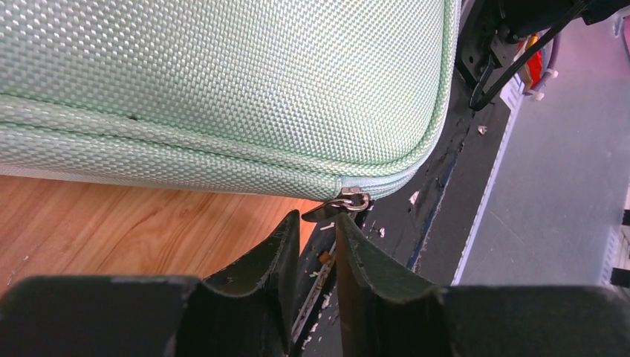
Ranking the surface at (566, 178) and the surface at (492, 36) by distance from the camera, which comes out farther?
surface at (566, 178)
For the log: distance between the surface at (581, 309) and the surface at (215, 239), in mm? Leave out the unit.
165
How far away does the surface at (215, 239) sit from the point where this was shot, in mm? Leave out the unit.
173
